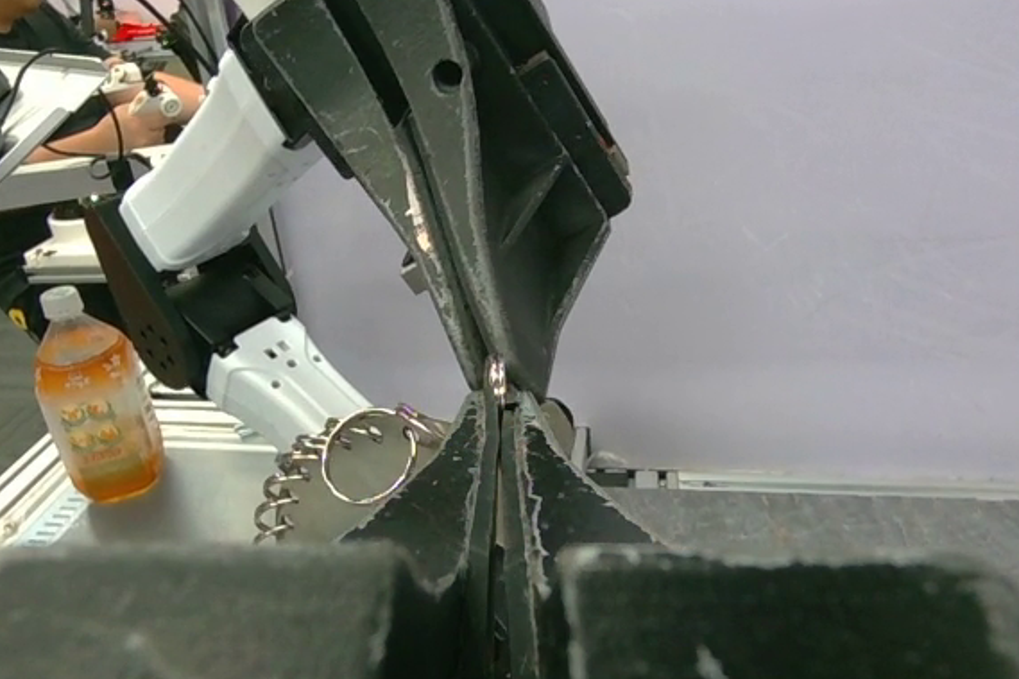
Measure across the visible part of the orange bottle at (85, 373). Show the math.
True size ≈ 20.7 cm
Opposite edges: (58, 286), (126, 498)
Apparent size = sqrt((126 - 58)^2 + (498 - 286)^2) = 223 px
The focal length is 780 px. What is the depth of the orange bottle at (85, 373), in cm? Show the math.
Distance = focal length * true size / apparent size = 780 * 20.7 / 223 = 72.4 cm
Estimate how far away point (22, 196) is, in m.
0.649
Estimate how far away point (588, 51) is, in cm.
61.5
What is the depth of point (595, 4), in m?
0.597
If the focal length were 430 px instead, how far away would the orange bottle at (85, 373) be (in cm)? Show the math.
Distance = focal length * true size / apparent size = 430 * 20.7 / 223 = 39.9 cm
